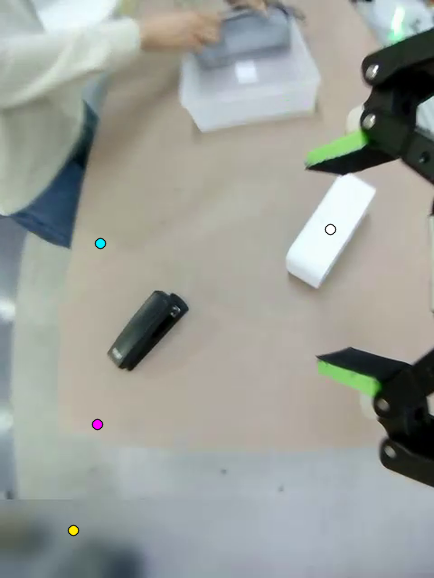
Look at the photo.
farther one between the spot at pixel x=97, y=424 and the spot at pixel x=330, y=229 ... The spot at pixel x=97, y=424
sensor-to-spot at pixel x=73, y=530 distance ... 1109 mm
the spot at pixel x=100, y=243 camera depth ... 492 mm
